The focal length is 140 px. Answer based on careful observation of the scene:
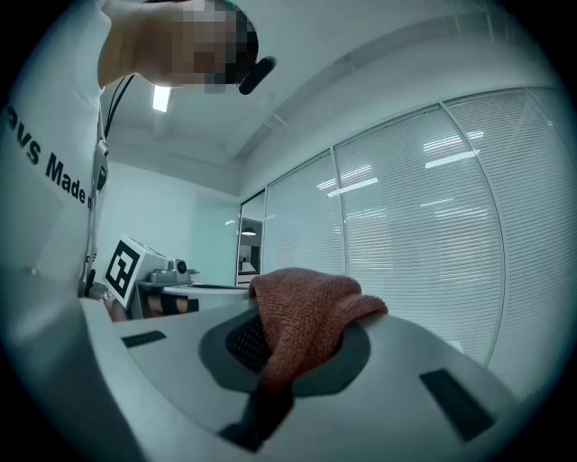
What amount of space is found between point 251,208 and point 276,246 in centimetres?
127.0

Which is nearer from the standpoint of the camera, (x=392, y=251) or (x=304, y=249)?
(x=392, y=251)

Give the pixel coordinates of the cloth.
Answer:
[302, 316]

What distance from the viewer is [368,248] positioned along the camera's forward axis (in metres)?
0.875

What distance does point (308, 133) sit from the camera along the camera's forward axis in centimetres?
146.1

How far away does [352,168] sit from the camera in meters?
1.049

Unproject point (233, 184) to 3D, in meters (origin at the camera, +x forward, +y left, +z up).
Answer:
(2.523, 1.117, 0.868)

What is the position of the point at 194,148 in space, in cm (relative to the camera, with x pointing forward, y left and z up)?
(208.2, 182.5, 153.3)

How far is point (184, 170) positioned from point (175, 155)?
1.214 feet

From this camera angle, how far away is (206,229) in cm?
209.1

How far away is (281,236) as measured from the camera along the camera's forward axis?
1534 mm

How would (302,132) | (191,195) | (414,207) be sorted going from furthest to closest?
(191,195), (302,132), (414,207)

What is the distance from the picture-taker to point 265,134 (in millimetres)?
2235

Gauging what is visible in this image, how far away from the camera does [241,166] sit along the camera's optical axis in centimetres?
269.6

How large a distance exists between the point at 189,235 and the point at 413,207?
8.813 ft

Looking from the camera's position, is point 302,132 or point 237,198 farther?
point 237,198

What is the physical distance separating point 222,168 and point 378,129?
2612mm

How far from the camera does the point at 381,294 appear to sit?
0.746 meters
